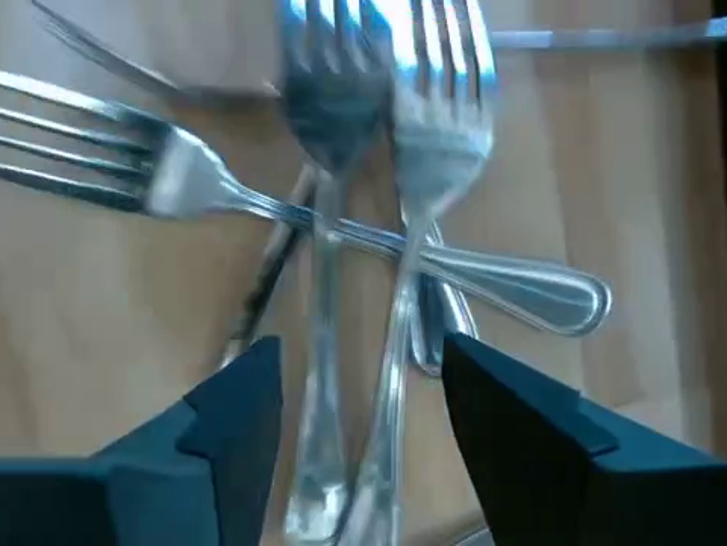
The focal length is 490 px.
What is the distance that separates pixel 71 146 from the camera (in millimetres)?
132

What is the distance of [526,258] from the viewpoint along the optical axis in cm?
16.3

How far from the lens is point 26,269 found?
0.440 ft

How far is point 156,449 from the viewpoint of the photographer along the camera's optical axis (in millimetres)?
57

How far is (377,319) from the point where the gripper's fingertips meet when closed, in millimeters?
47

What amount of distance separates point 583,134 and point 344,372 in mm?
107

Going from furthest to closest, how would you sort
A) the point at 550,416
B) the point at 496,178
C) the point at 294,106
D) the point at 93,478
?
the point at 496,178 > the point at 294,106 > the point at 550,416 > the point at 93,478

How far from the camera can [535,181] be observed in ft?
0.524

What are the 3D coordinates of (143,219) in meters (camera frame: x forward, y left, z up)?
(0.138, 0.065, 0.016)

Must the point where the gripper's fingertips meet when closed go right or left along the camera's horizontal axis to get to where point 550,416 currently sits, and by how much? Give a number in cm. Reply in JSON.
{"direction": "right", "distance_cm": 2.5}

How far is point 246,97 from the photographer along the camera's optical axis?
0.459ft

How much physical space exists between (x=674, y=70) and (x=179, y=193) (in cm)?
15.9

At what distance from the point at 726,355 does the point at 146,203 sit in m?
0.200

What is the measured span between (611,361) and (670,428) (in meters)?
0.035

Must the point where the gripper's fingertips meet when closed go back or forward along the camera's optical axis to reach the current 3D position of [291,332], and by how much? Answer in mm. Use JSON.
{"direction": "forward", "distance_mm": 42}

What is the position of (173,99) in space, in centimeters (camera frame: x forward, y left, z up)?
(13.6, 5.5, 5.0)

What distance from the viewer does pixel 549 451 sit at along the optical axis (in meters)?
0.068

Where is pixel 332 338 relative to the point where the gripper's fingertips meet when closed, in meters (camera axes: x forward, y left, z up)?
(0.043, 0.011, -0.001)

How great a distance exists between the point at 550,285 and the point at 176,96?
12.8 centimetres

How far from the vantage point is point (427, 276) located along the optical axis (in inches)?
6.07

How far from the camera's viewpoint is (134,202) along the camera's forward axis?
137mm

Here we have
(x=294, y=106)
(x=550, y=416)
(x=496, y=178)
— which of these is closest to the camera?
(x=550, y=416)

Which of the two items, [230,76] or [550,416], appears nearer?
[550,416]

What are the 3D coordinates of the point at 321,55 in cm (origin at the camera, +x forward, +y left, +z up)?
(12.8, 1.1, 5.7)

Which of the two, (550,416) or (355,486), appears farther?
(355,486)

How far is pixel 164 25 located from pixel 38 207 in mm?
63

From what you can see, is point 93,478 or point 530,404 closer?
point 93,478
